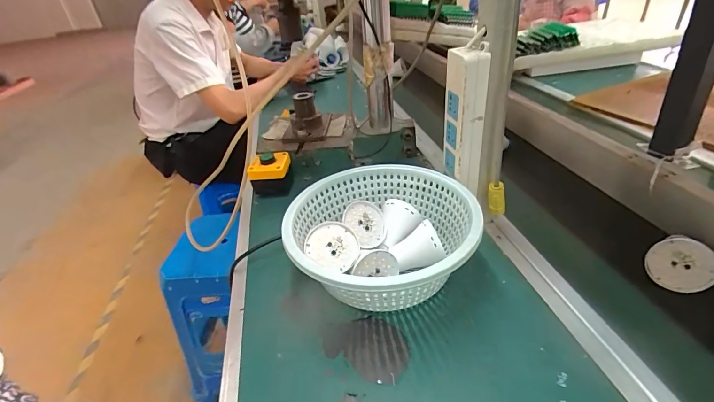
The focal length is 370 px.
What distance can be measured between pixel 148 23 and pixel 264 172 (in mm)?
754

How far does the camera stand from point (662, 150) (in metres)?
0.52

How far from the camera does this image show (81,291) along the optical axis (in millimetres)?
2027

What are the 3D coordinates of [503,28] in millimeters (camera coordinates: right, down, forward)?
(164, -192, 411)

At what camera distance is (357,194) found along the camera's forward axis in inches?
22.85

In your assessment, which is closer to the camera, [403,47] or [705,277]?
[705,277]

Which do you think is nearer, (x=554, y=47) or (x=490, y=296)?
(x=490, y=296)

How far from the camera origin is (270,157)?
0.71 m

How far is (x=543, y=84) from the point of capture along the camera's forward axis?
1125 mm

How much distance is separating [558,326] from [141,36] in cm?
127.8

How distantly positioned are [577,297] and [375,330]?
0.25 m

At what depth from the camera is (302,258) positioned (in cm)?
41.7

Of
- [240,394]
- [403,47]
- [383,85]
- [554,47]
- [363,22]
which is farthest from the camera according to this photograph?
[403,47]

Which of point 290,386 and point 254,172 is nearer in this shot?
point 290,386

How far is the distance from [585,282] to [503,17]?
40.0 cm

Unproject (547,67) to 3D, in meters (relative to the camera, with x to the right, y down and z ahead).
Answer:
(0.580, -0.408, 1.125)

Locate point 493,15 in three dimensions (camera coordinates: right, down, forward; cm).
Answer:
(15.5, -21.0, 41.7)

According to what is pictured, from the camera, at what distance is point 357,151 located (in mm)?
762

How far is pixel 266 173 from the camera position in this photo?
682 mm

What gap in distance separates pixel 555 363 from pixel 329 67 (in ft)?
4.51

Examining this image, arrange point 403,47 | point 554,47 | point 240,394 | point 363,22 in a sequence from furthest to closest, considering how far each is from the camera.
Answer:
point 403,47 → point 554,47 → point 363,22 → point 240,394

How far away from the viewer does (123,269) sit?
1941 millimetres

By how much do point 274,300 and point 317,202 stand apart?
150 mm
